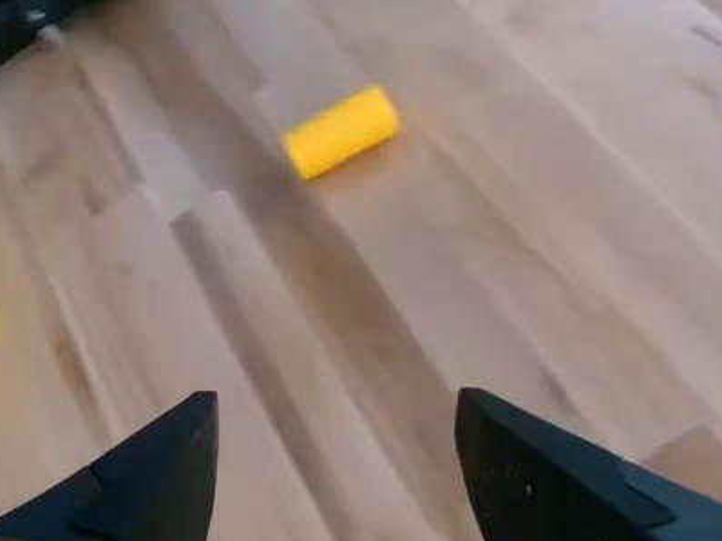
From the hand camera's perspective, the yellow block is offset from the gripper centerline by 1.4 inches up.
Measured along the approach axis, the fingertips are short of the yellow block by 9.8 inches.
